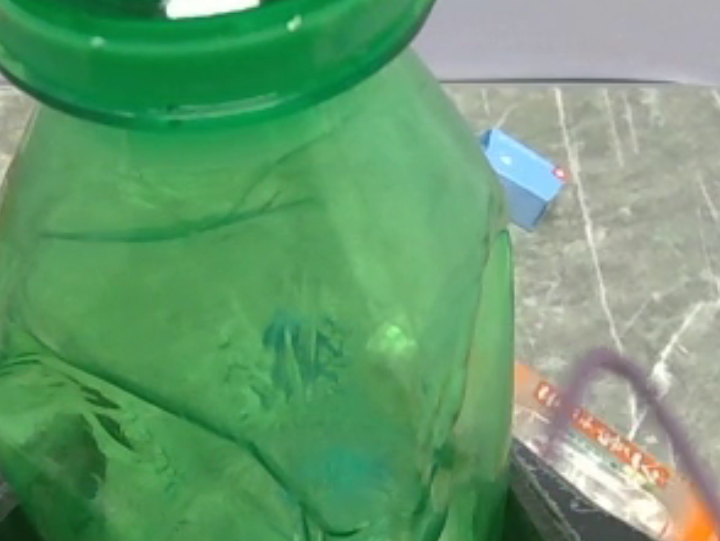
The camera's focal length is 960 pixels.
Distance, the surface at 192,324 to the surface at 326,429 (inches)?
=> 0.6 in
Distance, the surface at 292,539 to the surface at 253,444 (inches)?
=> 0.4 in
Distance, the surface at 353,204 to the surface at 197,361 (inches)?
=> 0.7 in
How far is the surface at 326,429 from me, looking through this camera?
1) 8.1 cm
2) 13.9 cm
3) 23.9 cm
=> 1
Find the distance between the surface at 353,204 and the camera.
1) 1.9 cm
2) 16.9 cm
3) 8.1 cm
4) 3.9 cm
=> 3
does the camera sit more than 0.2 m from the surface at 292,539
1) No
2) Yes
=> 1
